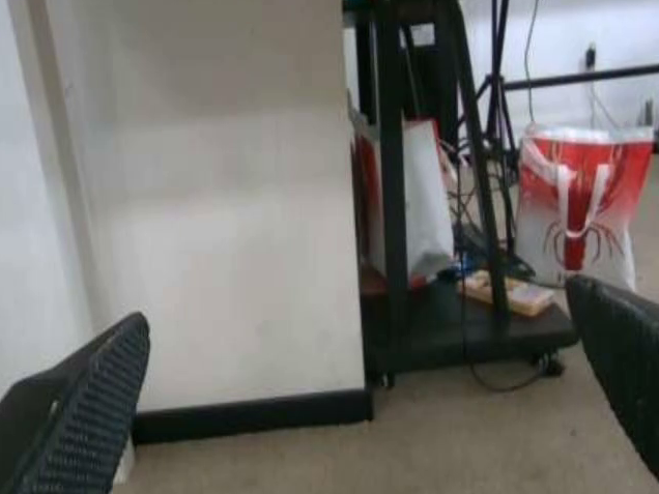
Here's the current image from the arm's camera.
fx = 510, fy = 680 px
depth of pixel (629, 86)
9.3 ft.
Tell me the distance between the camera and pixel (317, 205).
The camera is 2.8 ft from pixel (317, 205).
From where the camera sits, does pixel (542, 233) lie nearer than pixel (633, 56)?
Yes.
What is the depth value of pixel (610, 69)?
I'd say 9.3 ft.
Between pixel (229, 170) and pixel (562, 184), which is at greater depth?
The farther one is pixel (562, 184).
If I drew a straight line from pixel (542, 233) to pixel (629, 86), how long would it be?
Roughly 6.5 ft in a straight line.
